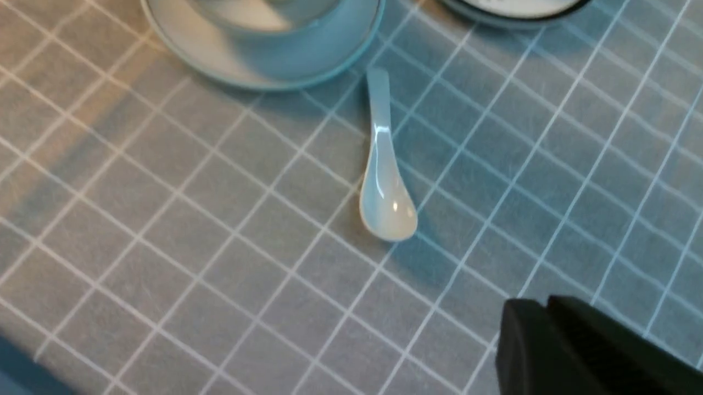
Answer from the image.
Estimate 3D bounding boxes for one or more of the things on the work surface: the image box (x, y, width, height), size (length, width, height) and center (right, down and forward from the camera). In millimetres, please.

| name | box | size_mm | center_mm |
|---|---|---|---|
| white spoon | [360, 68, 58, 174] | [135, 35, 23] | [19, -33, 363] |

